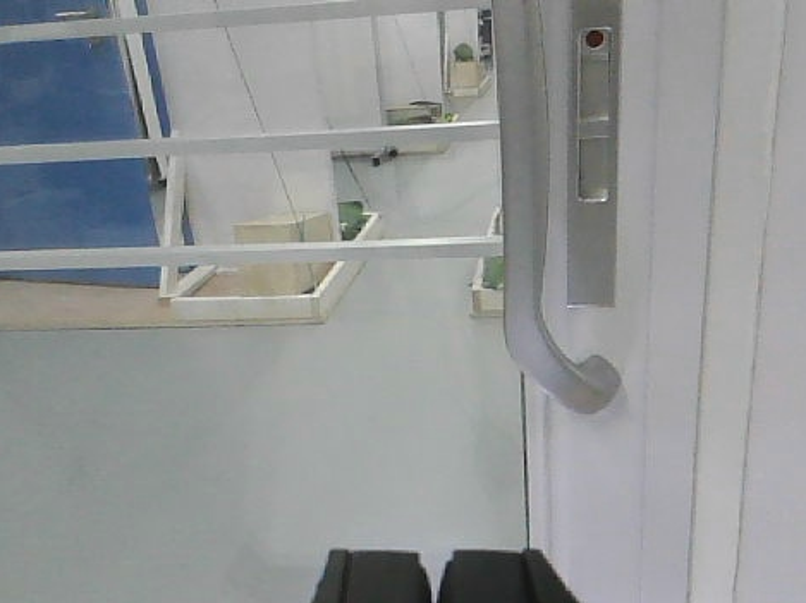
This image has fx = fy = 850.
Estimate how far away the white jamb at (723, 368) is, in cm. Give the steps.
Actual span: about 3.2 cm
Opposite edges: (699, 367), (752, 370)
Apparent span = sqrt((752 - 699)^2 + (370 - 367)^2) = 53 px
Distance from the camera = focal length * actual span / apparent span = 850 * 3.2 / 53 = 51.3 cm
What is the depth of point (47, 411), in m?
0.618
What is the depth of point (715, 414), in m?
0.531
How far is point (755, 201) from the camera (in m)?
0.473
